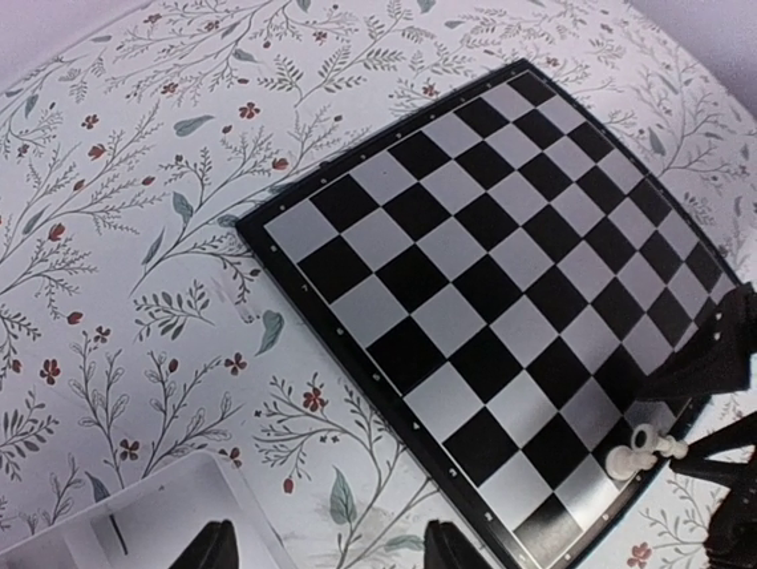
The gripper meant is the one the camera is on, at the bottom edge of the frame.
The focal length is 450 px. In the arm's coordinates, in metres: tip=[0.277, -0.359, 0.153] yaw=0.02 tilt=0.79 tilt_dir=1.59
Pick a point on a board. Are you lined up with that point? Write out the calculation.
Board: pixel (489, 262)
Where the gripper would land if it went straight down: (331, 500)
Error right in the picture ≈ 0.094 m
Error up in the picture ≈ 0.131 m
Picture right, in the arm's axes = (cos(yaw), sin(yaw)) = (cos(0.02), sin(0.02)) = (1.000, 0.020)
Picture up, in the arm's axes = (-sin(yaw), cos(yaw)) = (-0.020, 1.000)
Move = error right × picture right + error up × picture up = 0.094 × (1.000, 0.020) + 0.131 × (-0.020, 1.000) = (0.091, 0.133) m
Target = tip + move = (0.277, -0.359) + (0.091, 0.133) = (0.368, -0.226) m
Length of the move = √(0.091² + 0.133²) = 0.161 m
Lined up (within 0.02 m)? 0.161 ≥ 0.02, so no
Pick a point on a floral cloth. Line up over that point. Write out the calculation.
Floral cloth: pixel (100, 335)
Where the gripper would land if it went straight down: (331, 500)
Error right in the picture ≈ -0.148 m
Error up in the picture ≈ 0.094 m
Picture right, in the arm's axes = (cos(yaw), sin(yaw)) = (cos(0.02), sin(0.02)) = (1.000, 0.020)
Picture up, in the arm's axes = (-sin(yaw), cos(yaw)) = (-0.020, 1.000)
Move = error right × picture right + error up × picture up = -0.148 × (1.000, 0.020) + 0.094 × (-0.020, 1.000) = (-0.150, 0.091) m
Target = tip + move = (0.277, -0.359) + (-0.150, 0.091) = (0.127, -0.268) m
Length of the move = √((-0.150)² + 0.091²) = 0.175 m
Lined up already (within 0.02 m)? 0.175 ≥ 0.02, so no
